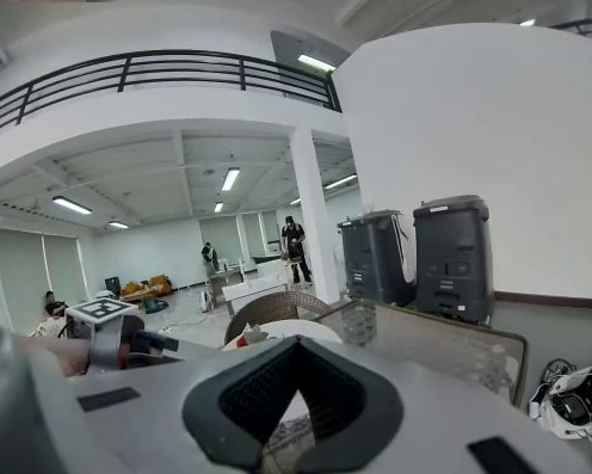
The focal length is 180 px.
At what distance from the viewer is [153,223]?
14.348 ft

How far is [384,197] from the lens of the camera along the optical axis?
2.169 metres

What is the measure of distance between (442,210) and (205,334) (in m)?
3.059

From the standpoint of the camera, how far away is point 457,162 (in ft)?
4.444

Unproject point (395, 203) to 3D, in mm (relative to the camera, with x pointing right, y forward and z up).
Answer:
(1226, 2046, 423)

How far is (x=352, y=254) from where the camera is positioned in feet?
5.887

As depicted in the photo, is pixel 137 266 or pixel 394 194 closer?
pixel 394 194

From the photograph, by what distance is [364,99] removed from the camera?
209.1 cm

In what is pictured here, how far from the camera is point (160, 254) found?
14.518 ft

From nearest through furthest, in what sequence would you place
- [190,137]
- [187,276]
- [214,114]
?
[214,114] < [190,137] < [187,276]

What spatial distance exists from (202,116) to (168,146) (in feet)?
3.048

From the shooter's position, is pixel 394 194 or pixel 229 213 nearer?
pixel 394 194

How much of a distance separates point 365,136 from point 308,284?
3.006 metres

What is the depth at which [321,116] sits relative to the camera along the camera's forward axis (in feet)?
7.422

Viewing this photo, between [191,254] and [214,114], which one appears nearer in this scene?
[214,114]

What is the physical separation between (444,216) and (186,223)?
5.579 metres

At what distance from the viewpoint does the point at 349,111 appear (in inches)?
93.31

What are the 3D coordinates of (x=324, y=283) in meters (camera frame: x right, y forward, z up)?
(0.335, 2.092, -0.556)

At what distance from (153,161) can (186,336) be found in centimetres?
263.8

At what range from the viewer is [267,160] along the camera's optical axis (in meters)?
3.319

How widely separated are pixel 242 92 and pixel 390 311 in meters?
2.400

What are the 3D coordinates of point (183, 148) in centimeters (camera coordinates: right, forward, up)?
(-158.9, 219.8, 126.1)

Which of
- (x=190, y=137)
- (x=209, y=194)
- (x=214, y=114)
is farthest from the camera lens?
(x=209, y=194)
